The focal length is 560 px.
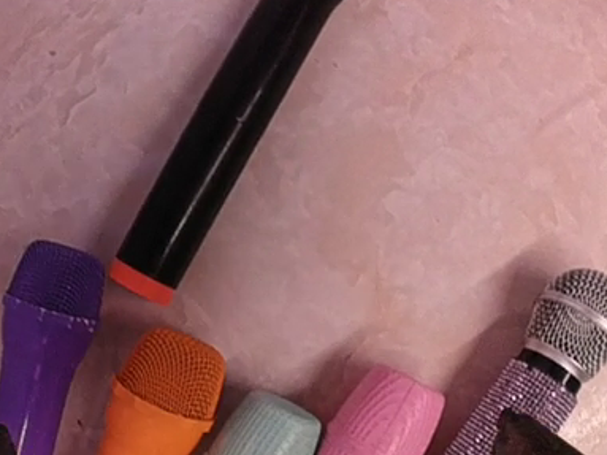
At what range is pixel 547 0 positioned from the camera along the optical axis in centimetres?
31.7

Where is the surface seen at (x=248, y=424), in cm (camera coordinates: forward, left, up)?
(22.7, 2.2, -8.3)

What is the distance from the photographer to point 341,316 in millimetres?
275

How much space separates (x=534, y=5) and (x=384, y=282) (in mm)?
201

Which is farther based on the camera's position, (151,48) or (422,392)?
(151,48)

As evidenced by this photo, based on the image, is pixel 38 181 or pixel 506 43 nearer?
pixel 38 181

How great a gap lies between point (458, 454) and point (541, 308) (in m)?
0.077

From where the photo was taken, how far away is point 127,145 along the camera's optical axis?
0.949ft

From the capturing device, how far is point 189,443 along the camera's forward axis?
226mm

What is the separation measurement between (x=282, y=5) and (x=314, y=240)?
120 millimetres

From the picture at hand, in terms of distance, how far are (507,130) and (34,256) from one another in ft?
0.835

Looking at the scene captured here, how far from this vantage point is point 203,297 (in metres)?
0.275

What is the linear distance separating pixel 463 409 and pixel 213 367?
128mm

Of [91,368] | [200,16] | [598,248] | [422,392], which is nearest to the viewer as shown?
[422,392]

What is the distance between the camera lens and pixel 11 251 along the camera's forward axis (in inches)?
10.86

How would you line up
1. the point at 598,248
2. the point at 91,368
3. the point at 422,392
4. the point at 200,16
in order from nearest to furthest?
the point at 422,392
the point at 91,368
the point at 598,248
the point at 200,16

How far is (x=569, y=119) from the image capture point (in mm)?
301

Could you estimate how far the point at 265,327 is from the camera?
10.75 inches

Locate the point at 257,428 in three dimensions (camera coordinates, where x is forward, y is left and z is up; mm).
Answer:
(224, 18, -84)

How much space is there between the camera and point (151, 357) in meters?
0.227

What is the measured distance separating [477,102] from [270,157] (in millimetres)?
121

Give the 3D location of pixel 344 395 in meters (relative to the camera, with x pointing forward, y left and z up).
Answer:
(0.267, -0.021, -0.082)

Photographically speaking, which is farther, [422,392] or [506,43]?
[506,43]
